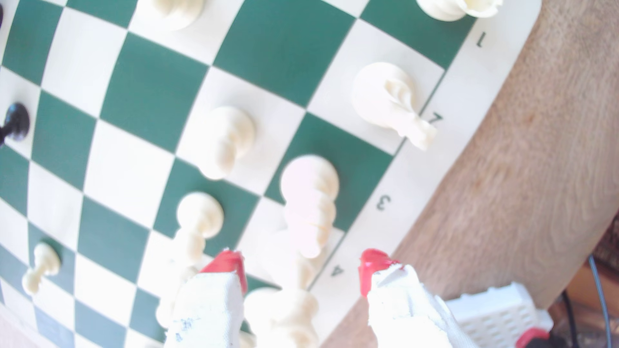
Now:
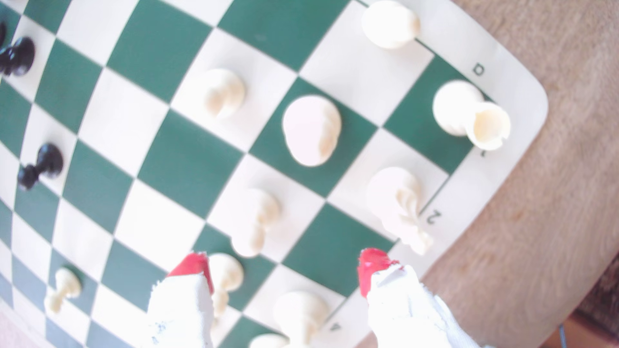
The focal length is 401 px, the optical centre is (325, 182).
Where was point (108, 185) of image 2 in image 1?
[72, 134]
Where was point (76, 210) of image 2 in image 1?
[46, 171]
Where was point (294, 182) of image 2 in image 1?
[268, 92]
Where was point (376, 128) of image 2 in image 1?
[353, 18]
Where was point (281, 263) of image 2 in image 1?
[265, 195]
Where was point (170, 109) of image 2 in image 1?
[128, 33]
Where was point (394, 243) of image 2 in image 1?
[393, 156]
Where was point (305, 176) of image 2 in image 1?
[279, 84]
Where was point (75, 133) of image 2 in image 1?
[39, 85]
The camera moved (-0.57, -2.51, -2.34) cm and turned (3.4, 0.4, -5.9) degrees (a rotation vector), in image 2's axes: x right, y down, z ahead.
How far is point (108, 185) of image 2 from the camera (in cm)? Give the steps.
In image 1: (72, 134)
Lens distortion: too large to triangulate
Depth ≈ 15.8 cm
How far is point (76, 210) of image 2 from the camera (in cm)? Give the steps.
In image 1: (46, 171)
Lens distortion: too large to triangulate
Depth ≈ 16.2 cm
